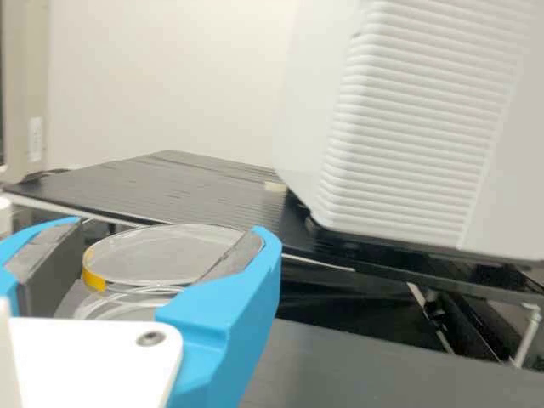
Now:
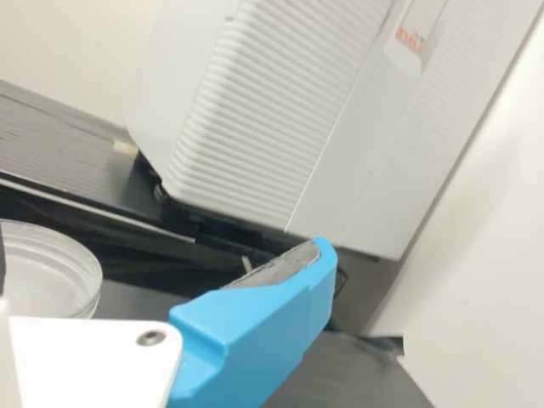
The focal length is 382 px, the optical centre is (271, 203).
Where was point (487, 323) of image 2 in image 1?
out of view
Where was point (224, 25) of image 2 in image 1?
[352, 43]
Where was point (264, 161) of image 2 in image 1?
[418, 173]
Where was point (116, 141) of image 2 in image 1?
[267, 182]
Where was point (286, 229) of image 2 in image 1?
[459, 248]
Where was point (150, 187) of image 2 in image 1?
[300, 220]
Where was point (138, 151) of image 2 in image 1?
[287, 188]
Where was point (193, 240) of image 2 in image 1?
[352, 269]
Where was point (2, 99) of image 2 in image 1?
[174, 164]
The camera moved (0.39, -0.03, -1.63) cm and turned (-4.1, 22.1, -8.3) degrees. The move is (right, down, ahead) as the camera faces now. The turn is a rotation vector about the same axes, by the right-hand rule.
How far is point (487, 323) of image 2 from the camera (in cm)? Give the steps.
In image 1: out of view, so can't triangulate
Depth by eye ≈ 38.9 cm
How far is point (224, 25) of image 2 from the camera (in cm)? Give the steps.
In image 1: (352, 43)
Lens distortion: small
With the camera's turn undone = (352, 43) rotated by (4.1, -22.1, 8.3) degrees = (228, 16)
Shift in y = 16 − 25 = -9 px, too small to triangulate
Depth by eye ≈ 32.1 cm
